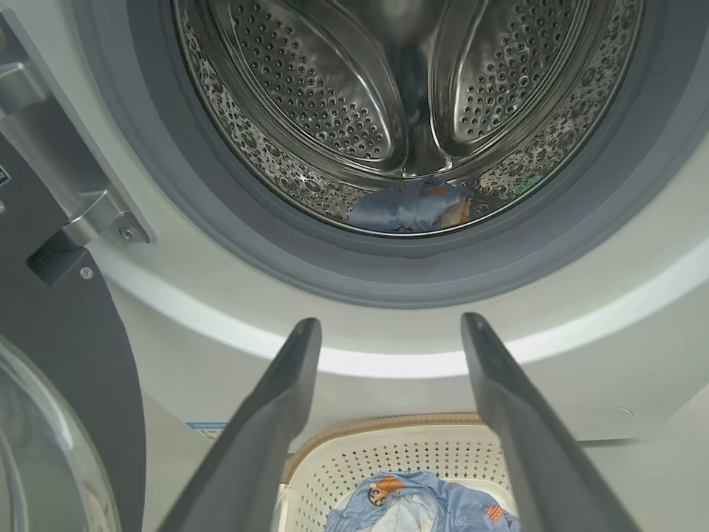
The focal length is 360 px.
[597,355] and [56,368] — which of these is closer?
[56,368]

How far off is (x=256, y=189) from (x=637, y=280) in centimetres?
30.4

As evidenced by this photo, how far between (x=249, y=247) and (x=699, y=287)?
0.33m

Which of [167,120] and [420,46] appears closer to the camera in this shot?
[167,120]

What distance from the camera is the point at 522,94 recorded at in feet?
1.56

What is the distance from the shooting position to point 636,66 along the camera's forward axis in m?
0.20

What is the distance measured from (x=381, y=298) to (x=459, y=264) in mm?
67

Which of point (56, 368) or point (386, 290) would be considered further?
point (386, 290)

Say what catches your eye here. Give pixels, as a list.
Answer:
- steel drum [323, 96]

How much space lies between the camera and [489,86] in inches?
18.69

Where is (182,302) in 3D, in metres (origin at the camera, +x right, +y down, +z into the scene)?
(-0.133, 0.029, 0.291)

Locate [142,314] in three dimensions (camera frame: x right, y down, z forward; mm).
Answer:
(-160, 37, 284)

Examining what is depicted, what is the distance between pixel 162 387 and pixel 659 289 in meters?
0.44

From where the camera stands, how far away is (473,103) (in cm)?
48.8

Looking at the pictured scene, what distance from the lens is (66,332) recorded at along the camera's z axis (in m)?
0.20

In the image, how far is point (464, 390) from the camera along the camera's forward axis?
352mm

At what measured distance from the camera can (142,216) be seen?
9.59 inches

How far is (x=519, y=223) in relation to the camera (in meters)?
0.28
